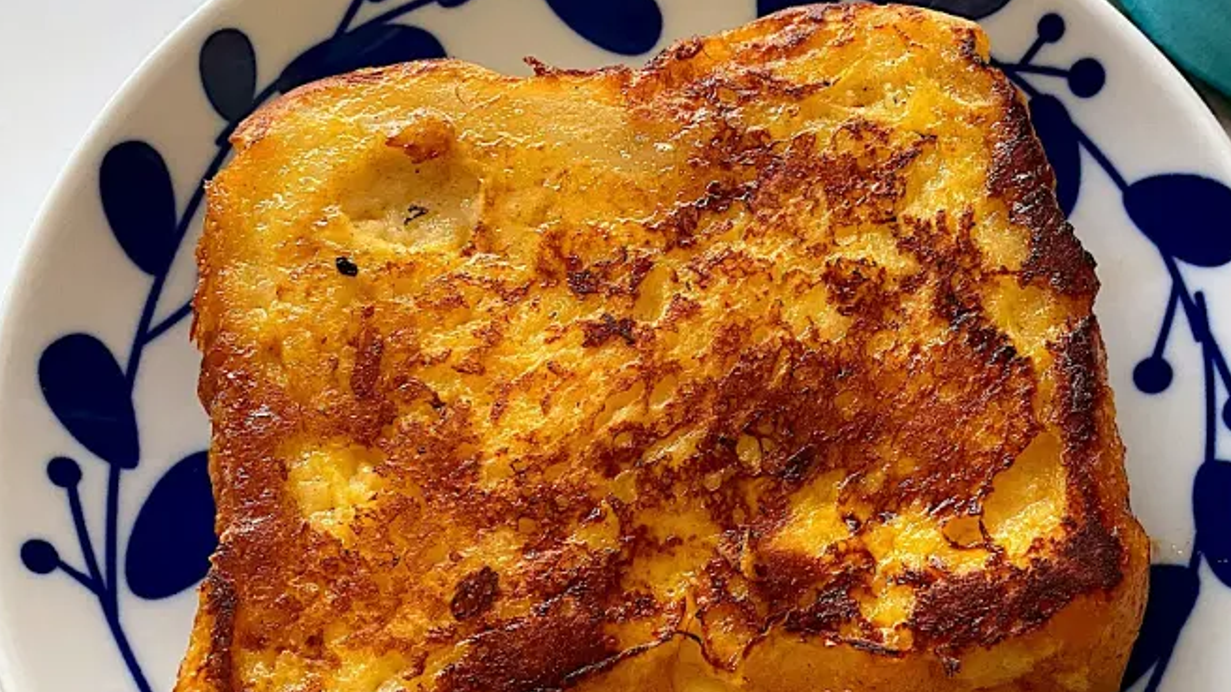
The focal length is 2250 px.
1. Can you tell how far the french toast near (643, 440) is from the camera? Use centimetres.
From the viewpoint of this photo, the french toast near (643, 440) is 31.7 cm away.
